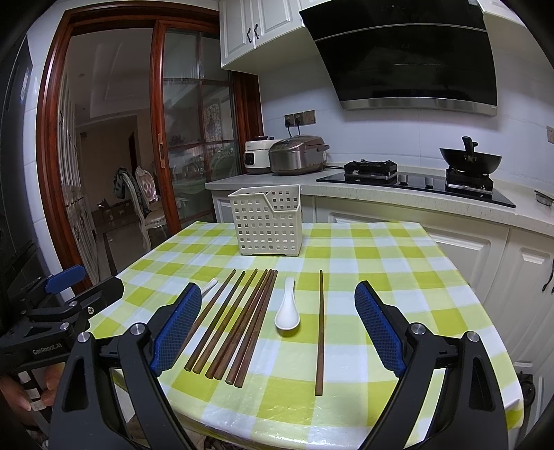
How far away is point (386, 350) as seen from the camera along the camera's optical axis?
0.242 feet

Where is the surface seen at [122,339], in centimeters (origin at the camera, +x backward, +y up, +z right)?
(-6.2, -4.6, -6.4)

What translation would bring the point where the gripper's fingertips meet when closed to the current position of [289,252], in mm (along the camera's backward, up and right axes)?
(-343, -15, 24)

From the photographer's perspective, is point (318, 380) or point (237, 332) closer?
point (318, 380)

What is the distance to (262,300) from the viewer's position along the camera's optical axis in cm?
34.0

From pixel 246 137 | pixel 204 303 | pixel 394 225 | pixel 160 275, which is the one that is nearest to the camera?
pixel 204 303

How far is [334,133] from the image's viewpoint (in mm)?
1225

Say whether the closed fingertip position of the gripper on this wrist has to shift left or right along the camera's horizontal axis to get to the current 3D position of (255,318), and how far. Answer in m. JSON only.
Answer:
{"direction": "left", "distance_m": 0.035}

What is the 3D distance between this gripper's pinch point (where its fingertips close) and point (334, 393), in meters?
0.16

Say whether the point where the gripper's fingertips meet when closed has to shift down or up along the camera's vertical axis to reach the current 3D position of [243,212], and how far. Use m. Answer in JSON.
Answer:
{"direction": "up", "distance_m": 0.072}

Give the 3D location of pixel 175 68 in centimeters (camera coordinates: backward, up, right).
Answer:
(-102.8, 110.1, -70.6)

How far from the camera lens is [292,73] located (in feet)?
4.03

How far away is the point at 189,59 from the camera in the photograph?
1078 millimetres

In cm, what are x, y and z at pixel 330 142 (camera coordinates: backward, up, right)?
(-126.8, 55.3, 33.6)

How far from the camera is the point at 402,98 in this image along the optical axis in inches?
31.35

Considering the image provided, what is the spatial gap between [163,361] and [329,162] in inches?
55.14

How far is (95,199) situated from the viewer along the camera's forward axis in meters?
3.69

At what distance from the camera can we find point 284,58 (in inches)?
44.18

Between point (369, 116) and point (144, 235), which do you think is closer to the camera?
point (369, 116)

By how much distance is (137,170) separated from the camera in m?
2.75

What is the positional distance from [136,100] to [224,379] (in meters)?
5.34

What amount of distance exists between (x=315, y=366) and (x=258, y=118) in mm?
1698

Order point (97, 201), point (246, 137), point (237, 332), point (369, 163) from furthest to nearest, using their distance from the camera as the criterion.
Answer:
point (97, 201) > point (246, 137) > point (369, 163) > point (237, 332)

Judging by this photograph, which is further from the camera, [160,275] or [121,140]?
[121,140]

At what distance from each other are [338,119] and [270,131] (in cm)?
57.6

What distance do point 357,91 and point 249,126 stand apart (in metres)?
0.95

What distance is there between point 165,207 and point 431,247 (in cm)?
137.7
